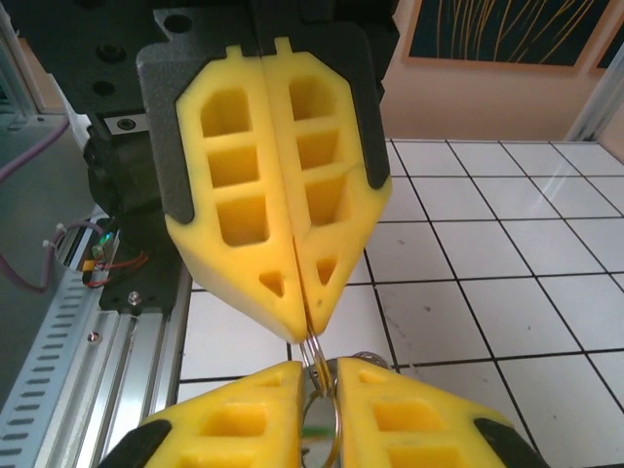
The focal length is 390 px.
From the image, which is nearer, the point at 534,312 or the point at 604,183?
the point at 534,312

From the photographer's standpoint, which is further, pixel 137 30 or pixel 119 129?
pixel 119 129

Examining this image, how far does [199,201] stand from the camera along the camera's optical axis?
79mm

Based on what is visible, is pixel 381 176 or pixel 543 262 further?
pixel 543 262

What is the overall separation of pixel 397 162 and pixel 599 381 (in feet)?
1.25

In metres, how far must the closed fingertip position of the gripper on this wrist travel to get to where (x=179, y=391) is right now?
0.28

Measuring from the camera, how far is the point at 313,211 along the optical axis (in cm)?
9.2

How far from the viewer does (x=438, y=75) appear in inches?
26.13

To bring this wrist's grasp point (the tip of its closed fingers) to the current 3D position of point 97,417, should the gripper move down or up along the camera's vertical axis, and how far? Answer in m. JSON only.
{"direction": "down", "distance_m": 0.111}

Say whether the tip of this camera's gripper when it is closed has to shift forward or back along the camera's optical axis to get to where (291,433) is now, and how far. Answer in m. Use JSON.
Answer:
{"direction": "back", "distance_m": 0.031}

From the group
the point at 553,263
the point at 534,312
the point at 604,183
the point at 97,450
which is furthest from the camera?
the point at 604,183

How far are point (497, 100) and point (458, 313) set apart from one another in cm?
48.5

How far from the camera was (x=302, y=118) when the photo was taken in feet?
0.31

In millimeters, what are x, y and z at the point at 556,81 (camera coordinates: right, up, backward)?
(446, 286, -695)

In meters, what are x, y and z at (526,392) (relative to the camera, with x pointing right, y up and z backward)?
(0.200, -0.143, -0.354)

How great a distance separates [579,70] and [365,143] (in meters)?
0.81

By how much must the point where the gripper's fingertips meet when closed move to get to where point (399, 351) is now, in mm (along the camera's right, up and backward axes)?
(83, -76, -281)

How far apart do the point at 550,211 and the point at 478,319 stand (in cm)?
25.4

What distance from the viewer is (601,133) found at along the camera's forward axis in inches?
29.44

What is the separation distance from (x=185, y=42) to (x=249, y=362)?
1.033 ft

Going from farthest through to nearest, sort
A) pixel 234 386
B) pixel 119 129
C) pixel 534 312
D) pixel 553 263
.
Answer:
pixel 553 263
pixel 534 312
pixel 119 129
pixel 234 386

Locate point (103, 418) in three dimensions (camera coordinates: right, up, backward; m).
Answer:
(-0.169, -0.147, -0.309)

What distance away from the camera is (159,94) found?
7.9 centimetres

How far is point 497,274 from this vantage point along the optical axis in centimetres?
45.6

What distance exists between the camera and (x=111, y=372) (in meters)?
0.34

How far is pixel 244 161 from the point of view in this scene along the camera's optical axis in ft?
0.28

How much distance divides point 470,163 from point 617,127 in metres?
0.34
